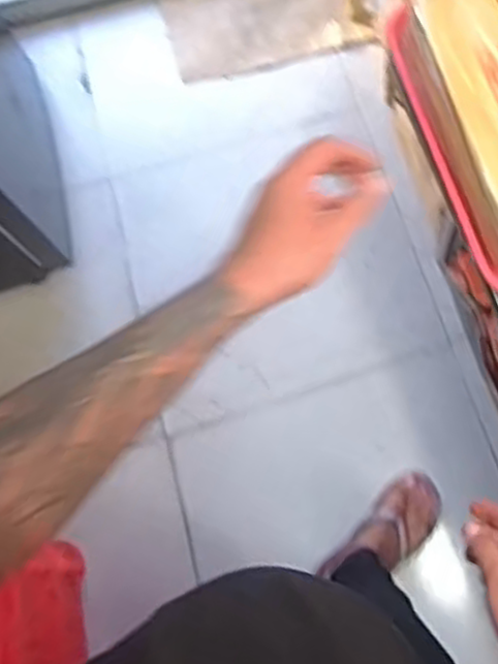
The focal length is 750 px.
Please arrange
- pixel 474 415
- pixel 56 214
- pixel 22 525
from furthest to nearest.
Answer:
pixel 56 214 → pixel 474 415 → pixel 22 525

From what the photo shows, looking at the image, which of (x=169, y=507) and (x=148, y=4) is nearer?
(x=169, y=507)

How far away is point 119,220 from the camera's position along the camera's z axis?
1695mm

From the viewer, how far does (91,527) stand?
150.6cm

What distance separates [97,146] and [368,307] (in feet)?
2.374

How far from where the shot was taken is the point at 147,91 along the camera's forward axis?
5.827 feet

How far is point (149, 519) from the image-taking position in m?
1.533

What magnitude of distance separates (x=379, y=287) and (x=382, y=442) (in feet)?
1.059

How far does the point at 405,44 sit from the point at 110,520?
104.3cm

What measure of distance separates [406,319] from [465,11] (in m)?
0.881

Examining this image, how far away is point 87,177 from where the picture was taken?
171.7cm

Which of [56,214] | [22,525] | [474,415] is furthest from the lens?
[56,214]

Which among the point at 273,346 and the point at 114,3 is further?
the point at 114,3

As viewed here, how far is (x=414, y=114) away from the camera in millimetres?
883

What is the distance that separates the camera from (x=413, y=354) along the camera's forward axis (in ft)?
5.164

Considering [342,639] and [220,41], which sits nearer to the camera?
[342,639]

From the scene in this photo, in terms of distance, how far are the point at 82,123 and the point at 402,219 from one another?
0.778 meters

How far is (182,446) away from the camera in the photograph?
154.7 cm

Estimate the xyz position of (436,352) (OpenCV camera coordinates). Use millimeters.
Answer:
(386, 43, 1544)

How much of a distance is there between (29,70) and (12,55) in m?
0.065

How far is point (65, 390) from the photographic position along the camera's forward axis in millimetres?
490

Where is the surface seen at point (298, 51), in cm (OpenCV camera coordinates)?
(11.4, -68.5, 176.1)

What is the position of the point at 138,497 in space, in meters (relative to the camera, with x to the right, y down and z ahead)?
(-0.197, 0.298, 1.533)
